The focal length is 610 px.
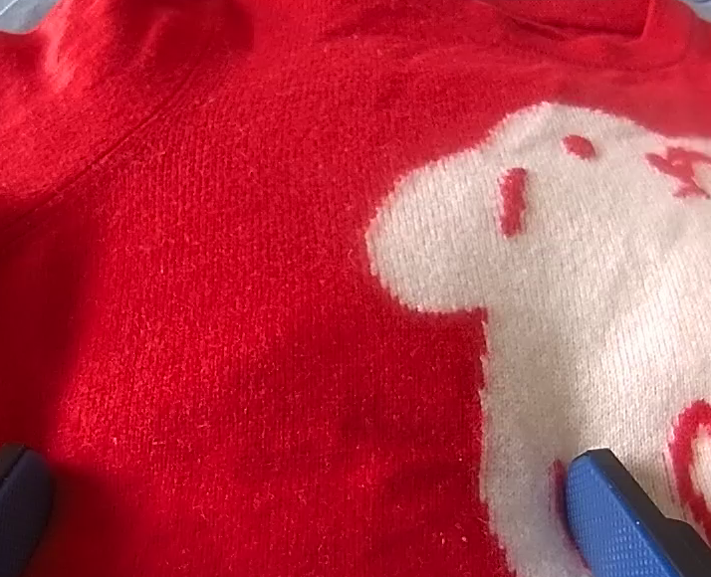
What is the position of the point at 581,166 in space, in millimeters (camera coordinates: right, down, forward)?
(59, -31, 151)

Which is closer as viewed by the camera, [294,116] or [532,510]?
[532,510]

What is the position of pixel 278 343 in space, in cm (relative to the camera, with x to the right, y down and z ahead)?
(-1.3, 1.0, 10.6)

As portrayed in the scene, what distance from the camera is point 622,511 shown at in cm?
8.1

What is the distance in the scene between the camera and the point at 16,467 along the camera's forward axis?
82 millimetres

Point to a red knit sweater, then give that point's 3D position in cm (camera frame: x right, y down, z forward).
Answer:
(234, 296), at (-2.2, 0.2, 11.2)

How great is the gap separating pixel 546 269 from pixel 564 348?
2.0cm

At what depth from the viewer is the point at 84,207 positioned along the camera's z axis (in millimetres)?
126

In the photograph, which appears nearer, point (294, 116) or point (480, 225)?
point (480, 225)

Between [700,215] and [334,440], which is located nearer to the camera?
[334,440]

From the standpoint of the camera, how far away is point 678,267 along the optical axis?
0.128 metres

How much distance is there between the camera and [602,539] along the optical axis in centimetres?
8.4

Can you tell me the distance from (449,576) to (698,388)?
6.2 cm

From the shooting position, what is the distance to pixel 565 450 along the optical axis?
9.8 cm

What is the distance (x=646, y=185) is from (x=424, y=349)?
0.086m

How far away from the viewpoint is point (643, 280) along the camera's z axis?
12.5 cm

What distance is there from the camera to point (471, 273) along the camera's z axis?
12.2 cm

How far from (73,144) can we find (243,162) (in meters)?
0.045
